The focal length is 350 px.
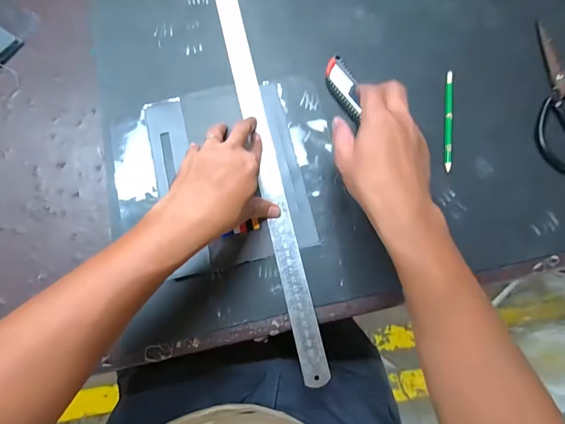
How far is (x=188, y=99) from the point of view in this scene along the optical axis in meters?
0.439

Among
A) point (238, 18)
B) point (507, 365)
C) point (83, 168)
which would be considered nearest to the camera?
point (507, 365)

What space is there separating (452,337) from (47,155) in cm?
47.9

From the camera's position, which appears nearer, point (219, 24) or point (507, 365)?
point (507, 365)

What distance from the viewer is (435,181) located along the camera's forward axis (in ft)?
1.419

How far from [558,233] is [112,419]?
1.919 ft

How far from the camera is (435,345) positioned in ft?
0.994

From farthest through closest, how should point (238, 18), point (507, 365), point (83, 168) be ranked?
point (238, 18) → point (83, 168) → point (507, 365)

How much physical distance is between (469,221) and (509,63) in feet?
0.741

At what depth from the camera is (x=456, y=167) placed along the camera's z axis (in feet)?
1.424

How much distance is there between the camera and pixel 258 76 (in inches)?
17.64

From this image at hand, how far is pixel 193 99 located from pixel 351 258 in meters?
0.282

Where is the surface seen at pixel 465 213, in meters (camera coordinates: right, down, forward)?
(0.218, 0.000, 0.421)

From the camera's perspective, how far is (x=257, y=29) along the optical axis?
0.458m

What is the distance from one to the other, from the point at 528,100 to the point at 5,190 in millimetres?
666

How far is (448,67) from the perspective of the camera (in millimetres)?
456

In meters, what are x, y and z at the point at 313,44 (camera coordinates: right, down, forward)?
(0.042, -0.230, 0.461)

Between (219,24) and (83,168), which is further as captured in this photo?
(219,24)

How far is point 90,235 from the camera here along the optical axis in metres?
0.409

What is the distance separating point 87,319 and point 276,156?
0.869 ft

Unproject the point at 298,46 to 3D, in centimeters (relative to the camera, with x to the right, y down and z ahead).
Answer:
(2.1, -22.7, 46.0)

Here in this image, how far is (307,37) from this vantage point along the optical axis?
462 millimetres
